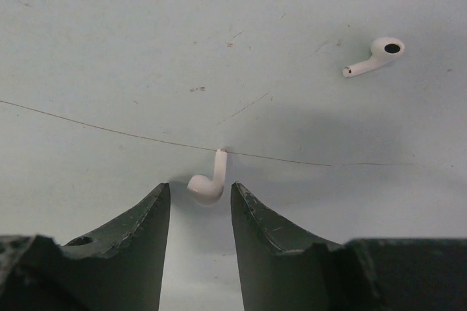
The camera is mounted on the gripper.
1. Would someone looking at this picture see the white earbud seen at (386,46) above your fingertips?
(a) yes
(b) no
(a)
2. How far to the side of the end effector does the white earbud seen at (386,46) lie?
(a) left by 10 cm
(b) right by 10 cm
(b)
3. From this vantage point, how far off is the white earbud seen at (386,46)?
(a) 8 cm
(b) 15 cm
(b)
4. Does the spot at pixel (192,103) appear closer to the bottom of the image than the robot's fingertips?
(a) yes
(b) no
(b)
